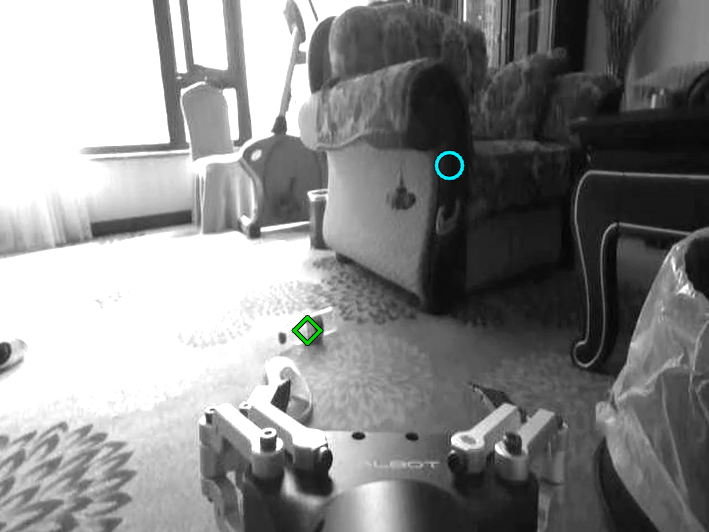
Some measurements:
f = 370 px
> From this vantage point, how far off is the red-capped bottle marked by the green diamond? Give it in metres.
1.19 m
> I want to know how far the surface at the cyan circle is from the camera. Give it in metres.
1.25 m
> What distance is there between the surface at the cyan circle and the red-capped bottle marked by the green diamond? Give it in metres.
0.64 m
